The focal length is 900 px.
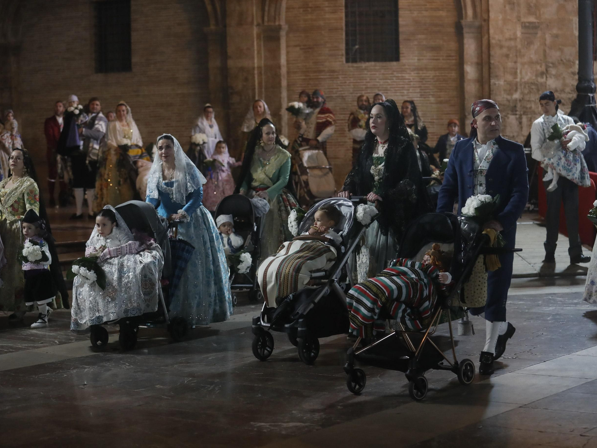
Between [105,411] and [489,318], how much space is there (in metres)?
2.55

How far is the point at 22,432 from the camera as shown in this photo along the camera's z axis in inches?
190

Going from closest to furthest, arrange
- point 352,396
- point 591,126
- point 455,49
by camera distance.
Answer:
point 352,396
point 591,126
point 455,49

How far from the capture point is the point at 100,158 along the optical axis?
1387cm

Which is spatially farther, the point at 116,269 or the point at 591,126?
the point at 591,126

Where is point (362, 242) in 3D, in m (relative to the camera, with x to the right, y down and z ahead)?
(0.50, 0.14, 6.99)

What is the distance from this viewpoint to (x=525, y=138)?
59.5 ft

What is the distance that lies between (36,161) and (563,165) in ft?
44.0

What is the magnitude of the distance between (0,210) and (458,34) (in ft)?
40.3

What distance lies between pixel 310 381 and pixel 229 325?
8.11 feet

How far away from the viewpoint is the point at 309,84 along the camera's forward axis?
18.9 meters

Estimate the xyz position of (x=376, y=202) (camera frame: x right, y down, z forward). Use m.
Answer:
(0.59, -0.17, 6.77)

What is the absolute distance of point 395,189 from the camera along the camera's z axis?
268 inches

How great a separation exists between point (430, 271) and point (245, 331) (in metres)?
2.73

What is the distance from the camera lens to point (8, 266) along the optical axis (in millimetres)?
8737

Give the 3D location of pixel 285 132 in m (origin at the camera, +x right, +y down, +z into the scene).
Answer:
(-0.28, -1.90, 18.54)

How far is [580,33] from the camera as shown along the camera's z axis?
13129 mm

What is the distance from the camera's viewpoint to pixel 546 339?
691cm

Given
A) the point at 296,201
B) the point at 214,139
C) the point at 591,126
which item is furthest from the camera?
the point at 214,139

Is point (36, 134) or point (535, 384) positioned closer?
point (535, 384)

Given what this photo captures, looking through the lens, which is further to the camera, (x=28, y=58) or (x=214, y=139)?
(x=28, y=58)

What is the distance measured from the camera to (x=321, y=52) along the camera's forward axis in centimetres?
1887

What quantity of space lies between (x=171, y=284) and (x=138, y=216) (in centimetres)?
69
